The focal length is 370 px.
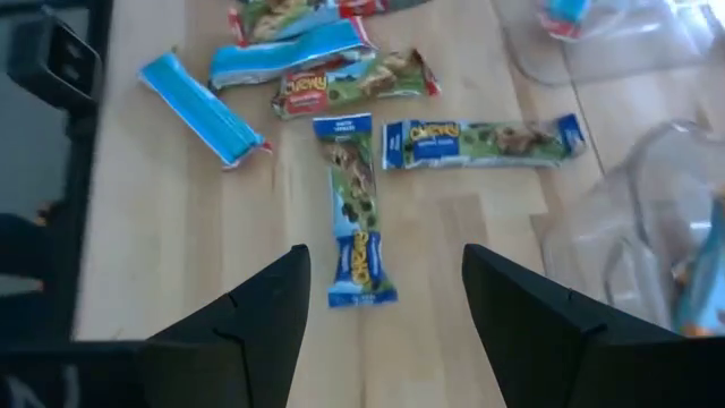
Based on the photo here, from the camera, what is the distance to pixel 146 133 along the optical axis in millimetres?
275

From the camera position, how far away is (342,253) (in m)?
0.226

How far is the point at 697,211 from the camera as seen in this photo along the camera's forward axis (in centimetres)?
24.4

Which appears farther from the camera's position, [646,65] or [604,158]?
[646,65]

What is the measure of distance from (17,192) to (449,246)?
1.011 feet

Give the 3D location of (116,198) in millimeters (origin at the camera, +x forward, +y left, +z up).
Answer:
(261, 175, 2)

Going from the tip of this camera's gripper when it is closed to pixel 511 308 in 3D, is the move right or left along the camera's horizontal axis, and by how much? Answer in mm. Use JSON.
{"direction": "right", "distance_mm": 22}

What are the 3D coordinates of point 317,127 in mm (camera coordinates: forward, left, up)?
(258, 30, 51)

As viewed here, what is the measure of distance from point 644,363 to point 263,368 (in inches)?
2.35

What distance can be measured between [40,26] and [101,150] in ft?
0.279

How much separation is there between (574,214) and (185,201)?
26.8cm

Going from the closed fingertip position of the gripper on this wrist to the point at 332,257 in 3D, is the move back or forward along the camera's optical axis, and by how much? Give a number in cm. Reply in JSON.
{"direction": "forward", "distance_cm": 13.5}

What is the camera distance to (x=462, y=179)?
257 mm

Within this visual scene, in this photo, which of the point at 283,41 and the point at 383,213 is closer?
the point at 383,213

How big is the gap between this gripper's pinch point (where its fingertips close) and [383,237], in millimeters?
138

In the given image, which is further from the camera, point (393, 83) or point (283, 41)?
point (283, 41)

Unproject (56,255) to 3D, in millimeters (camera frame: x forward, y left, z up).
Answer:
(247, 207, -37)

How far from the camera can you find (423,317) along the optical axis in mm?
231

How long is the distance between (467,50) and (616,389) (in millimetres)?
281

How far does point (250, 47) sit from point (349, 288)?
7.56 inches

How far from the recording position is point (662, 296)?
229 millimetres

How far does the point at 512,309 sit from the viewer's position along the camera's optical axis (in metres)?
0.078

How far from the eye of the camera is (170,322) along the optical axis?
0.774 feet

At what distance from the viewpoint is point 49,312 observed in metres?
0.236

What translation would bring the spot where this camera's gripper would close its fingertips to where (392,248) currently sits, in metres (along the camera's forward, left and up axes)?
(0.136, -0.011, -0.013)
